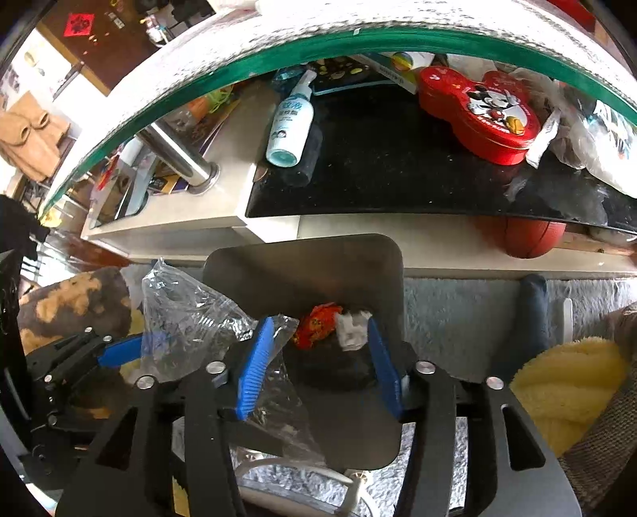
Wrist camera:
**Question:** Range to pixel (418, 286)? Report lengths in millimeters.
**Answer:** 387 mm.

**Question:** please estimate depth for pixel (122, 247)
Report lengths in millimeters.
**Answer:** It's about 491 mm away.

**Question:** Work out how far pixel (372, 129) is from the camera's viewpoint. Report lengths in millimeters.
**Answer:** Estimated at 253 mm.

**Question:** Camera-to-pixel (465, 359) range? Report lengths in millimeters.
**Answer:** Somewhere near 328 mm.

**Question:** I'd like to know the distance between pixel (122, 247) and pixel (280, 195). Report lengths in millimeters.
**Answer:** 526 mm or so.

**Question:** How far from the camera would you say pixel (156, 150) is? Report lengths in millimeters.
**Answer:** 213 mm from the camera.

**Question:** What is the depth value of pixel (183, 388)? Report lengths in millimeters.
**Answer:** Depth: 69 mm.

